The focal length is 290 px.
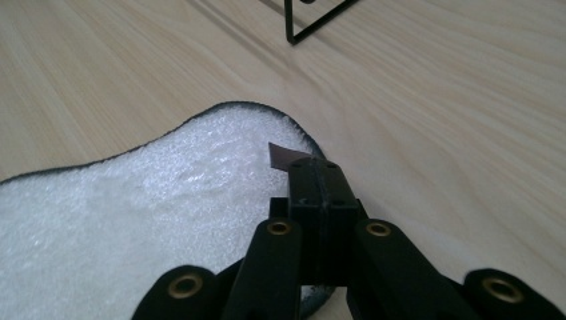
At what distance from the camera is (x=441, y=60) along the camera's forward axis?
0.530 ft

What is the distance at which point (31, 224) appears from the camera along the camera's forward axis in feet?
0.44

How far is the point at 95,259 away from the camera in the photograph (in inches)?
4.90

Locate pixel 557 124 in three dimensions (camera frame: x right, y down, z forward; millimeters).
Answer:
(133, -17, 139)

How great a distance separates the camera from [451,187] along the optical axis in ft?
0.42

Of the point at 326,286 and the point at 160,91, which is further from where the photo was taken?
the point at 160,91

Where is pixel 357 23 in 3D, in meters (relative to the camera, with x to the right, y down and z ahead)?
(0.046, -0.085, 0.179)

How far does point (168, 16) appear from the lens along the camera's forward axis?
0.19 m

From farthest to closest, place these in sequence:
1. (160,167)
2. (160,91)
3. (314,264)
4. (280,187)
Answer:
(160,91) > (160,167) > (280,187) > (314,264)

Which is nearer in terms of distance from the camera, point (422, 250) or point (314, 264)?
point (314, 264)

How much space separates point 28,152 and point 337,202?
0.17m

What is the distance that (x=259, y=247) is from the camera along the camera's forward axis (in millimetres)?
64

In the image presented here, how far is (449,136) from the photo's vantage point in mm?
140

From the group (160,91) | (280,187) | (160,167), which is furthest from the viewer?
(160,91)

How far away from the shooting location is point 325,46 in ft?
0.56

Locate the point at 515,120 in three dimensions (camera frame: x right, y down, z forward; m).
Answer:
(0.115, -0.019, 0.142)

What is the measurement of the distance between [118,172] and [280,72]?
10.0cm

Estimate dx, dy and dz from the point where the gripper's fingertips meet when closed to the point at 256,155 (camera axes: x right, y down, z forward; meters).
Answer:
(-0.021, -0.009, 0.030)

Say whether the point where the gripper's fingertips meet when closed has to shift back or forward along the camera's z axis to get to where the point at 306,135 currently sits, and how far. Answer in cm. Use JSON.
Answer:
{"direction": "forward", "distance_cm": 3.3}

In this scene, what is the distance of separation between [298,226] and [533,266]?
0.10 metres

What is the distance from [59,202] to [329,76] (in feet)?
0.49

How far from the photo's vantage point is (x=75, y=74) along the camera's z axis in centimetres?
17.5

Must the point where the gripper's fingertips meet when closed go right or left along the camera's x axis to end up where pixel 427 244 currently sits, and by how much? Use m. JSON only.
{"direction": "right", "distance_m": 0.051}

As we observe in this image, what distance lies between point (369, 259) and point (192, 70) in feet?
0.49

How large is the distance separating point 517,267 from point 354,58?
12.5 cm

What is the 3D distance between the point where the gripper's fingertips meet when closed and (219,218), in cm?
4.5
